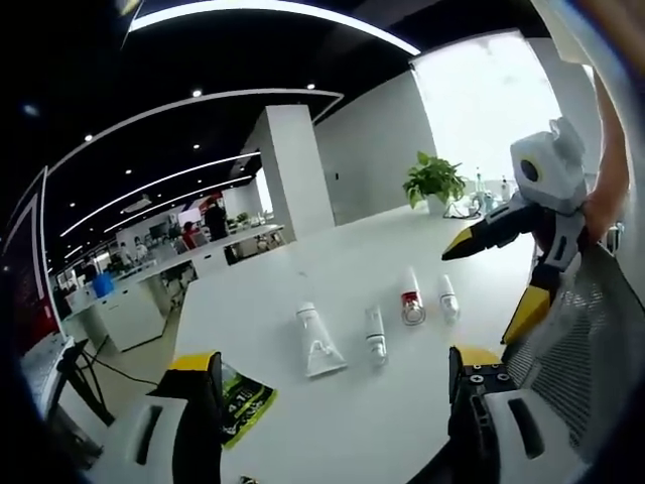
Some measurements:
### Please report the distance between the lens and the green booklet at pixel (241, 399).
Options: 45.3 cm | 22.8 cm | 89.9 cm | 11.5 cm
22.8 cm

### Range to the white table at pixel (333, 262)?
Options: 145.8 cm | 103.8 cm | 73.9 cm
73.9 cm

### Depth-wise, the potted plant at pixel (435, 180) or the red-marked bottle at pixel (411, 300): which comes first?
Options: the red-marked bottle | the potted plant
the red-marked bottle

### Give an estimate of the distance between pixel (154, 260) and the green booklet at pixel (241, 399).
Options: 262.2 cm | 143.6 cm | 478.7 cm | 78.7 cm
478.7 cm

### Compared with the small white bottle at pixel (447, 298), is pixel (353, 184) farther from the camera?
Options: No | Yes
Yes

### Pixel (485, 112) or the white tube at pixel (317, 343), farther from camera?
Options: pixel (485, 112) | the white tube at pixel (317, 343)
pixel (485, 112)

